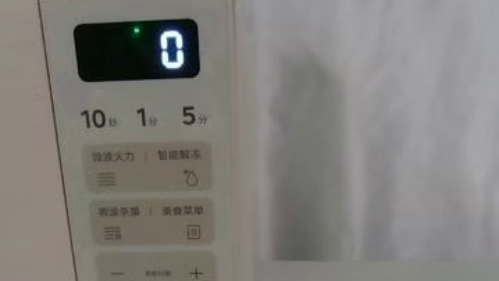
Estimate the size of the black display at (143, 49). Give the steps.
True span ≈ 5.1 cm
Edges: (77, 52), (198, 48)
Apparent span = sqrt((198 - 77)^2 + (52 - 48)^2) = 121 px
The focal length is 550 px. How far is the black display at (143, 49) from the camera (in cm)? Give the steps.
Distance = focal length * true span / apparent span = 550 * 5.1 / 121 = 23.2 cm
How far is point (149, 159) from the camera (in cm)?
24.6
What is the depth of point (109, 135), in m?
0.244
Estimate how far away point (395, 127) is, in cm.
57.3
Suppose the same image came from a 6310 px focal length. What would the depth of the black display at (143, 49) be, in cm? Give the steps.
Distance = focal length * true span / apparent span = 6310 * 5.1 / 121 = 266.0 cm
